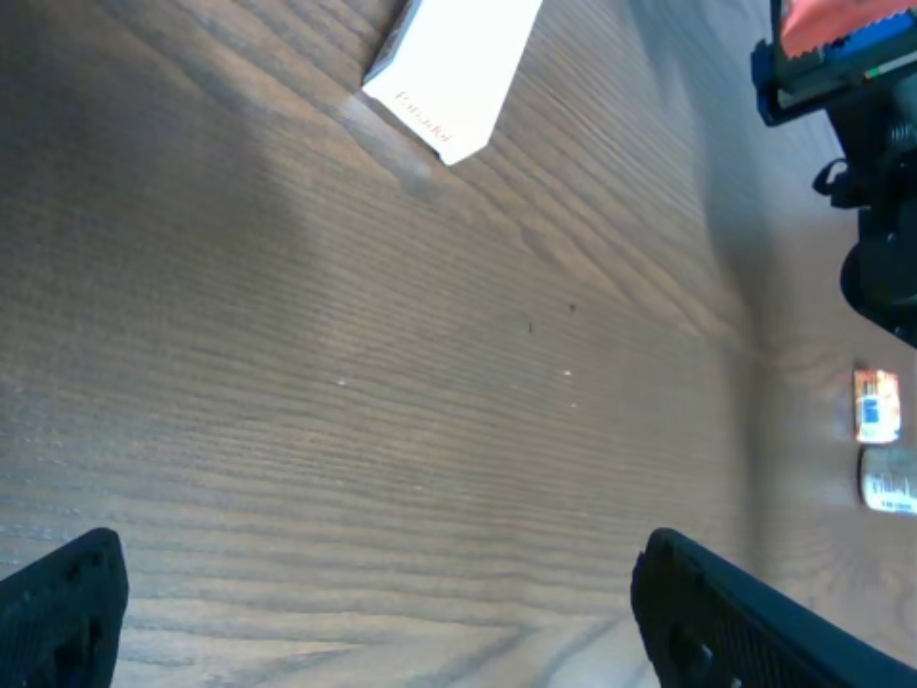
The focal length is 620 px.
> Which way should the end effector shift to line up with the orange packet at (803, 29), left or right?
Right, I think.
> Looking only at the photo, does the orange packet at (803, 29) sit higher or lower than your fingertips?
The orange packet at (803, 29) is higher in the photo.
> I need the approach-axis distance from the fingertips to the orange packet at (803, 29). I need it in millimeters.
Still 254 millimeters.
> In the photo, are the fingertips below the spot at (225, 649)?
No.
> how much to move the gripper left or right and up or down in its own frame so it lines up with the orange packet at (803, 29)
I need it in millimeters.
Move 200 millimeters right and 78 millimeters up.
